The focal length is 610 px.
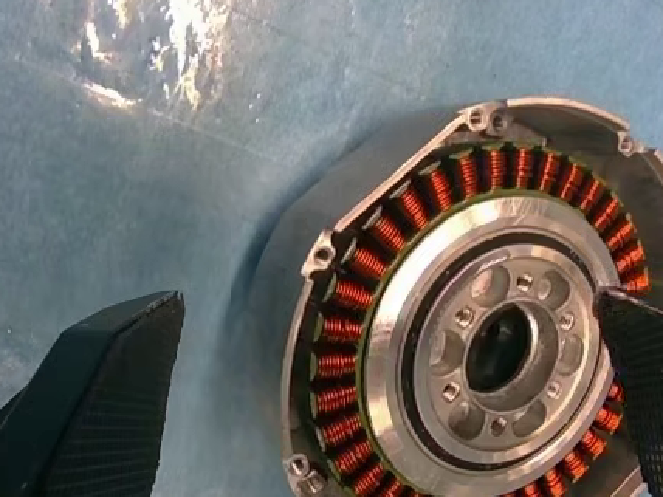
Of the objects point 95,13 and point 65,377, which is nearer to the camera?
point 65,377

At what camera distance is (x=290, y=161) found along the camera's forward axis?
0.430 ft

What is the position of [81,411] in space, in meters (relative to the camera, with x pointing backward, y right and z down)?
(-0.064, -0.026, 0.017)

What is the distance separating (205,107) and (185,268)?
33mm

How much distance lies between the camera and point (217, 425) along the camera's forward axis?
0.135 m

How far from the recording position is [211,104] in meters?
0.122

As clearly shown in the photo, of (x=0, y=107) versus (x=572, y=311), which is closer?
(x=0, y=107)

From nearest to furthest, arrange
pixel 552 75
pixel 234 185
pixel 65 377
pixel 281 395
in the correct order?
pixel 65 377 → pixel 281 395 → pixel 234 185 → pixel 552 75

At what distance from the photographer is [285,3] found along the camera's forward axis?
125 mm

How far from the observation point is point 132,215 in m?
0.120

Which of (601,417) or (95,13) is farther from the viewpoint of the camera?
(601,417)

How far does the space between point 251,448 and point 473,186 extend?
76 mm

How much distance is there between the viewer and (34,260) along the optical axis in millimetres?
114

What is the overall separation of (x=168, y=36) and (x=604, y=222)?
0.317 ft

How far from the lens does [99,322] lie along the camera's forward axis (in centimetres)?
7.9

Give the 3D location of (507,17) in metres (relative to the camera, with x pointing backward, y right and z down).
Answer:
(-0.146, 0.042, -0.055)

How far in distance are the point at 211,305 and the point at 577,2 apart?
0.384 ft

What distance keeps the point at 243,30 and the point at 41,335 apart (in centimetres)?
7.2

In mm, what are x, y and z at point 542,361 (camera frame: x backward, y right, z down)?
(-132, 45, 24)

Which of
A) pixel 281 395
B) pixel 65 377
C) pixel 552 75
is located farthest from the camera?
pixel 552 75

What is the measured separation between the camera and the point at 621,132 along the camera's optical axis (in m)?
0.125

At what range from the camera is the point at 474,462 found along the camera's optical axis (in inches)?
5.12

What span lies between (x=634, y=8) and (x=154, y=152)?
131 mm
